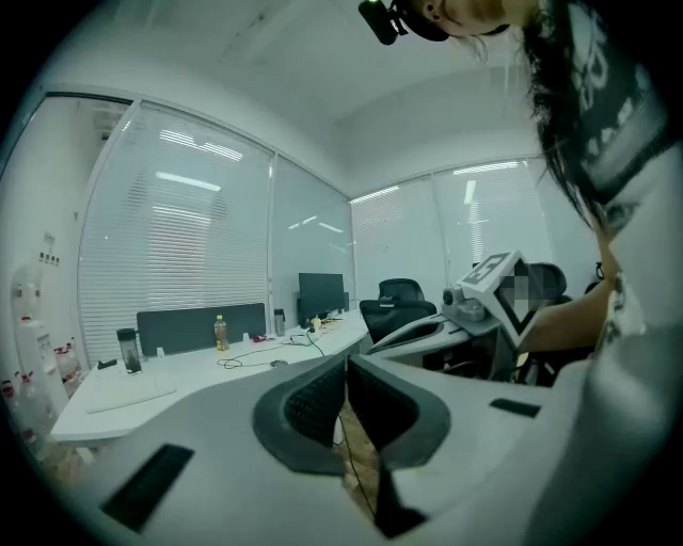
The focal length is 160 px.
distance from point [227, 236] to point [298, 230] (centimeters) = 66
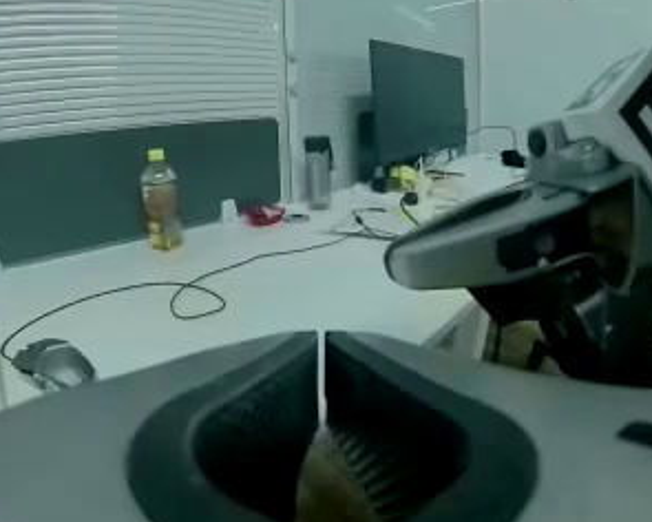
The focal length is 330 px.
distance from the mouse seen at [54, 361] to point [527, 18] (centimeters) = 206
